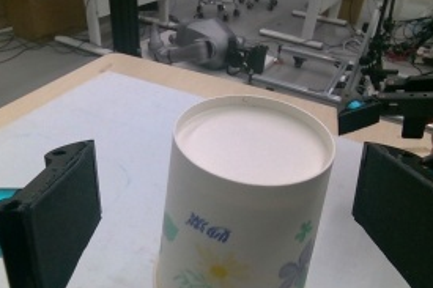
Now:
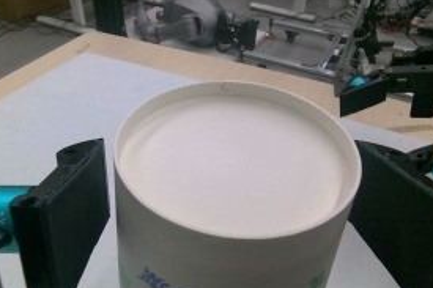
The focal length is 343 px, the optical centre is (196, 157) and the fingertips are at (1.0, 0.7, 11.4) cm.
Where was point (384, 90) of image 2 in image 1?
[378, 113]
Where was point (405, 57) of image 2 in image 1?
[396, 85]
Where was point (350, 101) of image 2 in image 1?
[346, 122]
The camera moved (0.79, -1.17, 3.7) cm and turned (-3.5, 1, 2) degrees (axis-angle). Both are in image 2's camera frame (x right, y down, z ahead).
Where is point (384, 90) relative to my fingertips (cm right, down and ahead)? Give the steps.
Match in image 1: (378, 113)
Lens distortion: small
Corrected for the turn = (378, 113) rotated by (3.5, -1, -2) degrees = (370, 86)
Disparity in x = 370 − 384 = -14 px
Pixels from centre = 370 − 196 = 174 px
Depth = (focal length × move right − pixels from centre × move ahead) ÷ disparity = (343 × 0.79 − 174 × 3.7) ÷ (-14) = (270.97 − 643.8) ÷ (-14) = -372.83 ÷ (-14) = 26.6 cm
Right of the camera = (x − centre x) × depth ÷ focal length = (384 − 196) × 26.6 ÷ 343 = 14.6 cm
Down from the camera = (y − centre y) × depth ÷ focal length = (90 − 157) × 26.6 ÷ 343 = -5.2 cm
From the fingertips = (right, down, depth) − fingertips = (14.6, -5.2, 26.6) − (1.0, 0.7, 11.4) = (13.6, -5.9, 15.2) cm
Between the fingers? no
